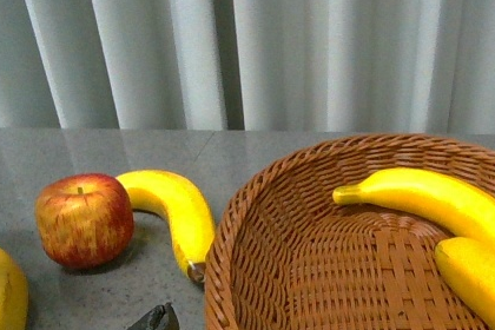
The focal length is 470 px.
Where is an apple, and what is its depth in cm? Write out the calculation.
Position in the image: (83, 211)
Edge pixels: (74, 176), (96, 265)
Apparent span = sqrt((96 - 74)^2 + (265 - 176)^2) = 92 px
Actual span ≈ 7.0 cm
Distance from the camera = focal length * actual span / apparent span = 470 * 7.0 / 92 = 35.8 cm
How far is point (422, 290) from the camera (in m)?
0.328
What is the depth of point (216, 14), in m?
0.580
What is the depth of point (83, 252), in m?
0.344
